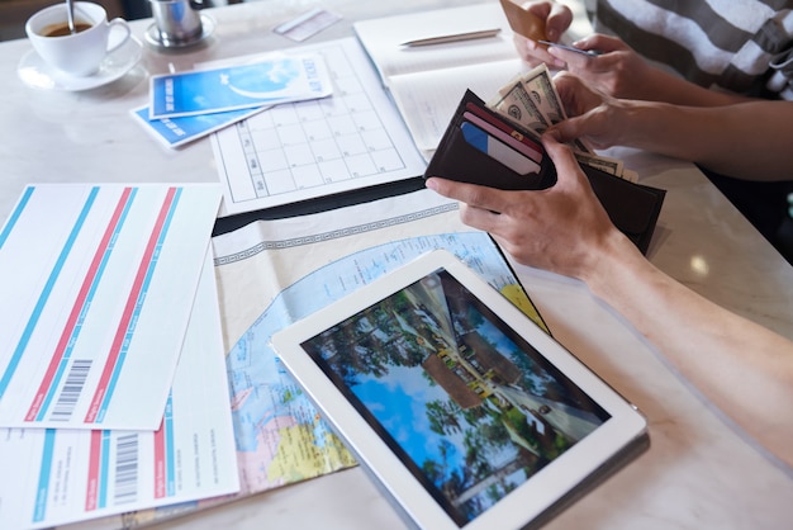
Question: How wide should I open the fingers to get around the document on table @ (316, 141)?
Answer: 7.6in.

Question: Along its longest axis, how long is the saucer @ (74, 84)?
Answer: 5.4in.

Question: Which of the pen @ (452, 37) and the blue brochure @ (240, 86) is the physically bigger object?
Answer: The blue brochure.

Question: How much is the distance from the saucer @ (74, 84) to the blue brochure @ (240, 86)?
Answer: 7.2in.

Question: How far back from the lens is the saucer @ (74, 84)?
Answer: 45.3in.

